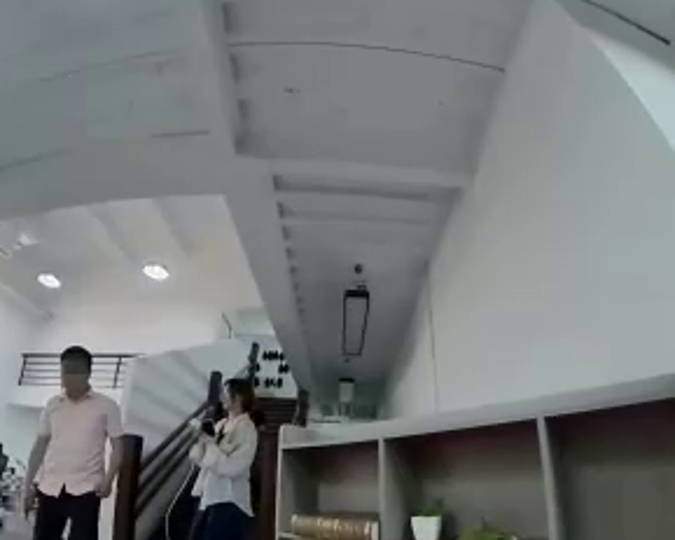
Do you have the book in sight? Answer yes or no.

Yes.

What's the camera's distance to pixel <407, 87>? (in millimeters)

1703 millimeters.

